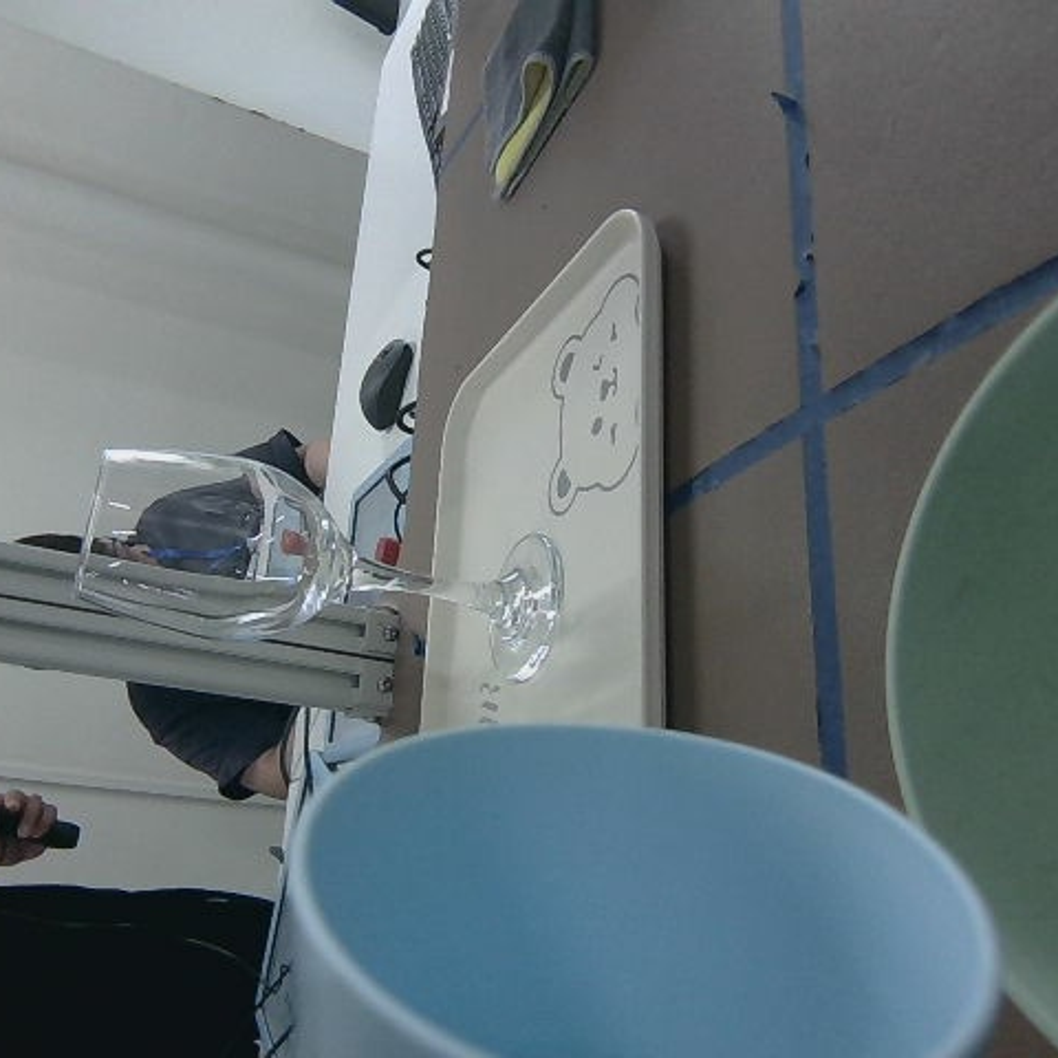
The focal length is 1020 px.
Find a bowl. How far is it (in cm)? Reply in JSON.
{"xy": [536, 887], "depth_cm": 16.5}
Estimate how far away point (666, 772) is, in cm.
16.6
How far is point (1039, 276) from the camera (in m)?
0.252
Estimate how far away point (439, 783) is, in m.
0.159
